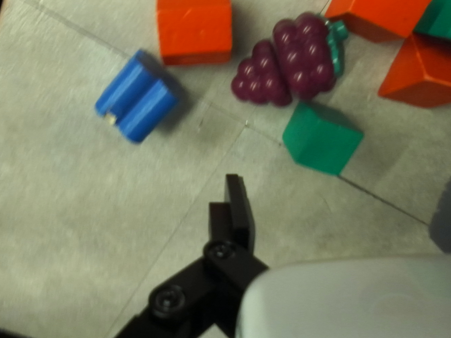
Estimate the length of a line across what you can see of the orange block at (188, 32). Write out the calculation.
True size ≈ 4.0 cm
Edge pixels: (157, 32), (231, 32)
Apparent size = 231 - 157 = 74 px
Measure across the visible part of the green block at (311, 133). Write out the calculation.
True size ≈ 4.8 cm
Edge pixels: (288, 122), (351, 154)
Apparent size = √((351 - 288)² + (154 - 122)²) = 71 px
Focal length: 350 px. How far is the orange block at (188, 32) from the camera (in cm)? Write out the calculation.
Depth = focal length · true size / apparent size = 350 · 4.0 / 74 = 18.9 cm
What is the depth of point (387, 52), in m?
0.228
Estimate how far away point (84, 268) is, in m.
0.317
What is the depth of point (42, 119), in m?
0.248
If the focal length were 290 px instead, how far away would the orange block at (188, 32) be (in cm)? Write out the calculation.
Depth = focal length · true size / apparent size = 290 · 4.0 / 74 = 15.7 cm
